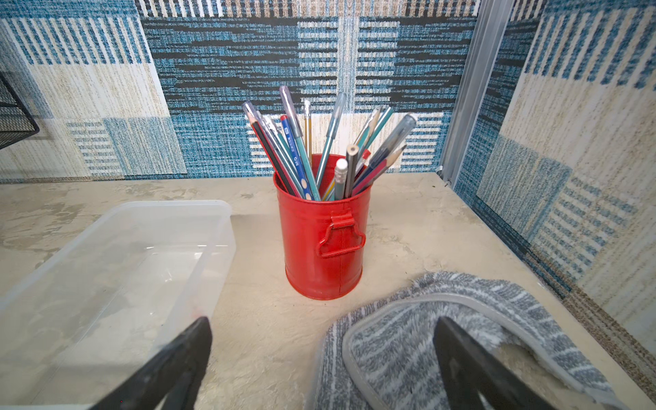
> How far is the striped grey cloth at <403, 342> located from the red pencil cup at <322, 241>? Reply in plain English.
The distance separating the striped grey cloth at <403, 342> and the red pencil cup at <322, 241> is roughly 9.7 cm.
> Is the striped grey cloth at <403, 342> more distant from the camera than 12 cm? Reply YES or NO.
YES
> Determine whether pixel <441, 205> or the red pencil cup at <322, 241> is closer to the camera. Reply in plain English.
Between the red pencil cup at <322, 241> and pixel <441, 205>, the nearer to the camera turns out to be the red pencil cup at <322, 241>.
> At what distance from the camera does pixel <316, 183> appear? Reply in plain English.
Looking through the camera, pixel <316, 183> is about 23.1 cm away.
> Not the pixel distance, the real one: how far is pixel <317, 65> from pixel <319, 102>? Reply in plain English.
The Euclidean distance from pixel <317, 65> to pixel <319, 102> measures 5.8 cm.
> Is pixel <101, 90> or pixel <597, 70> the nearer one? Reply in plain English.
Depth-wise, of pixel <101, 90> and pixel <597, 70>, the nearer is pixel <597, 70>.
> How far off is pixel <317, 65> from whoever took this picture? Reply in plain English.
The camera depth at pixel <317, 65> is 41.5 cm.
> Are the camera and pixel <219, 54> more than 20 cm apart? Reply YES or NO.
YES
